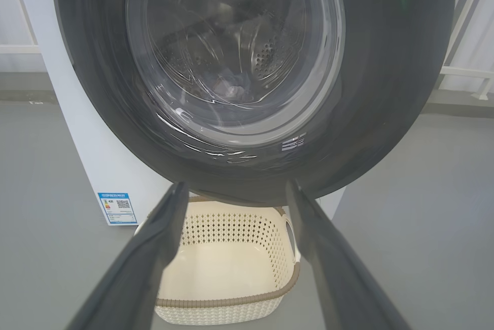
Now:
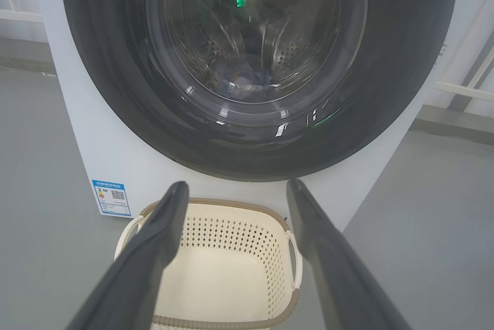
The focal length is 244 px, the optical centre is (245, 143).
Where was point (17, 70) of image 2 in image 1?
[5, 102]
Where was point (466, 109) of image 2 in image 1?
[440, 86]
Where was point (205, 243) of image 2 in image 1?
[210, 238]
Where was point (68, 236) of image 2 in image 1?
[80, 250]
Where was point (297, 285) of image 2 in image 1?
[298, 259]
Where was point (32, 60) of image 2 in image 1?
[19, 90]
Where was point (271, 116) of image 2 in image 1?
[257, 114]
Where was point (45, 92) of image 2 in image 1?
[36, 119]
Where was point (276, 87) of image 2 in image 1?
[257, 87]
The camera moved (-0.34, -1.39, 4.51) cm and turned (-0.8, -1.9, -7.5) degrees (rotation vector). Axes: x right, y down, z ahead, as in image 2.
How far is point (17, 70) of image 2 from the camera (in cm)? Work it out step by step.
Same point in image 1: (5, 102)
Lens distortion: too large to triangulate
Estimated depth ≈ 97.2 cm
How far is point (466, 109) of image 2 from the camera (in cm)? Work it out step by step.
Same point in image 1: (440, 86)
Lens distortion: too large to triangulate
Estimated depth ≈ 140.4 cm
